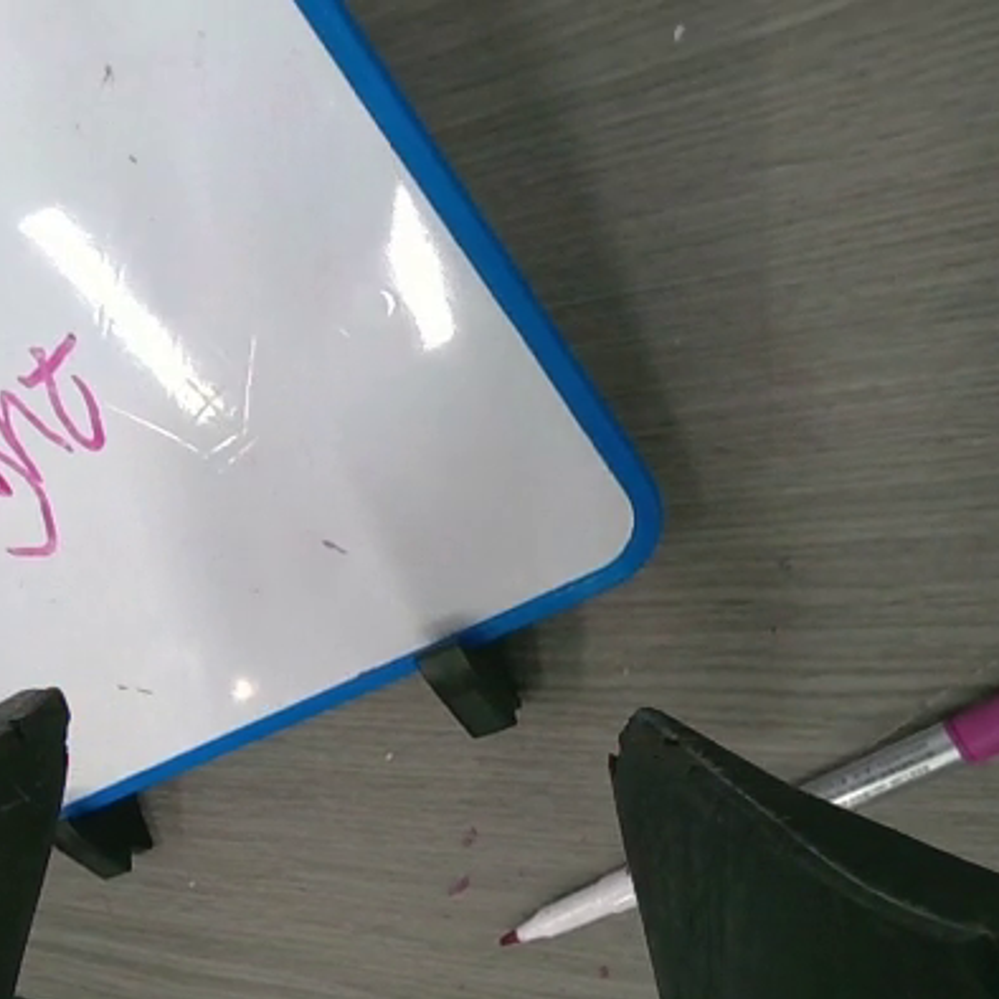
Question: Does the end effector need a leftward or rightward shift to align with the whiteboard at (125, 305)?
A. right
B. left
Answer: B.

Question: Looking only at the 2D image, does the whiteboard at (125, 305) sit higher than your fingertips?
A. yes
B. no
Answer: A.

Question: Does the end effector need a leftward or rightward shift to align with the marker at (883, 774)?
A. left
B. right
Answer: B.

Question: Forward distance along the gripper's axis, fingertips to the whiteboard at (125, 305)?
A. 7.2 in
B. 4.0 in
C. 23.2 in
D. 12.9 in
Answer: B.

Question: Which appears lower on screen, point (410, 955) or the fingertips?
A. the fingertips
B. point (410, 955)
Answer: B.

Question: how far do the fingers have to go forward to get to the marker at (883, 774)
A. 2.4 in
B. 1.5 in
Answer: B.

